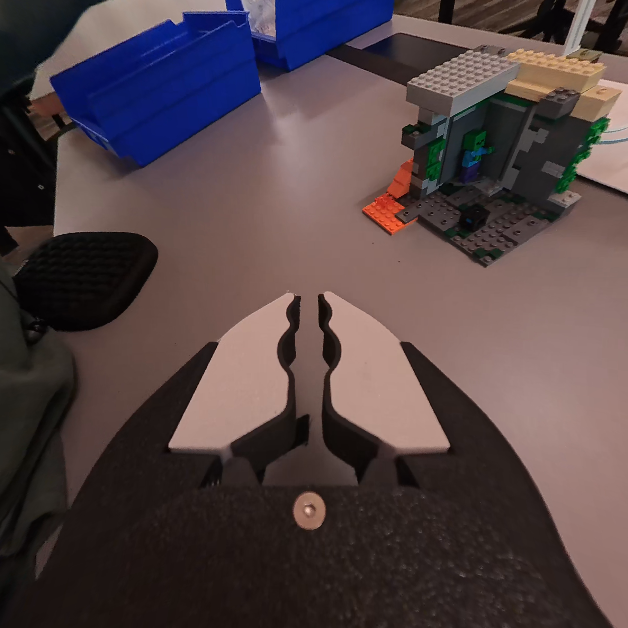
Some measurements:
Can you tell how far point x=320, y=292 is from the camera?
9.9 inches.
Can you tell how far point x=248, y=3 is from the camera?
21.7 inches.
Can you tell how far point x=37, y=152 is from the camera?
36.6 inches.
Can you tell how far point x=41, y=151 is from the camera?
36.5 inches.
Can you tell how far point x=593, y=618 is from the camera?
1.7 inches.
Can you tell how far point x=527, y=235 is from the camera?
9.3 inches.
